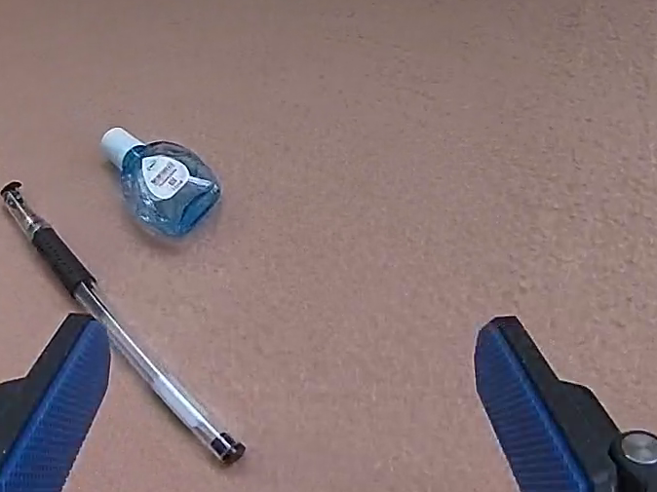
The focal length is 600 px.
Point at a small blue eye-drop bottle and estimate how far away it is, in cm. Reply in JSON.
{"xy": [170, 189], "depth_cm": 20.5}
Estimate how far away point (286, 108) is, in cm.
23.4
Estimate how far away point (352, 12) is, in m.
0.26
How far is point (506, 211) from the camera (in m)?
0.20
